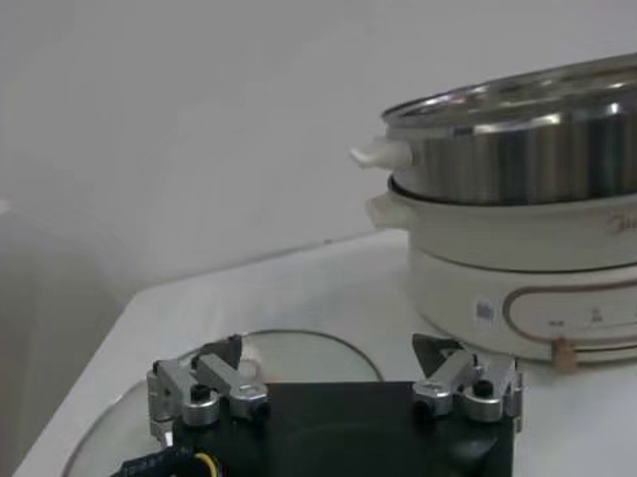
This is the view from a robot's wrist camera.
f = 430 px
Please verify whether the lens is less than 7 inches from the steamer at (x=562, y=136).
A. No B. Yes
A. No
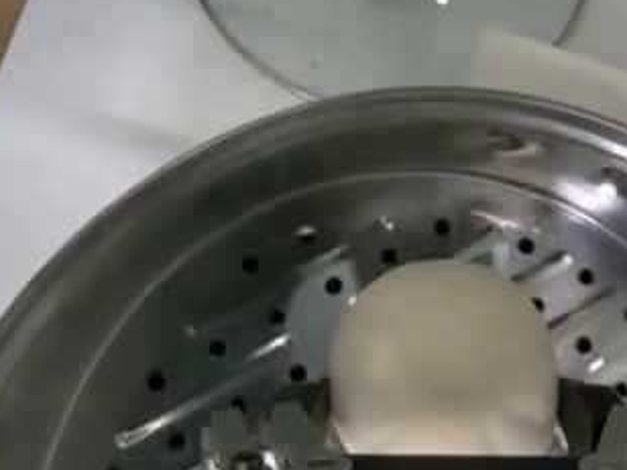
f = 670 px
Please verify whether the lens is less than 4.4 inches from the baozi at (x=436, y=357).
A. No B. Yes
A. No
